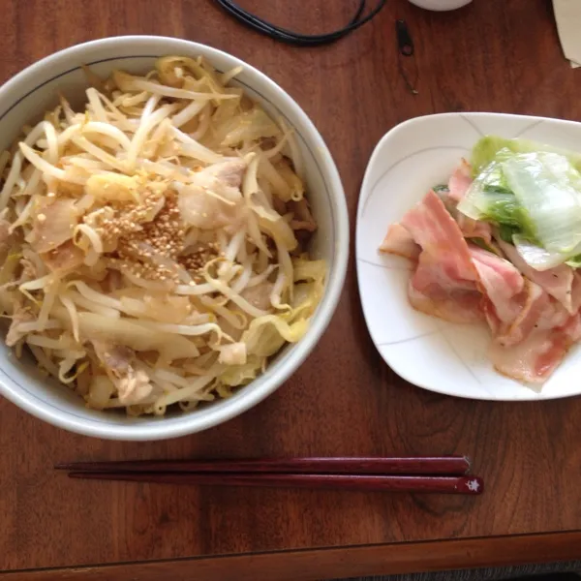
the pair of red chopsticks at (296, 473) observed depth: 51.5 cm
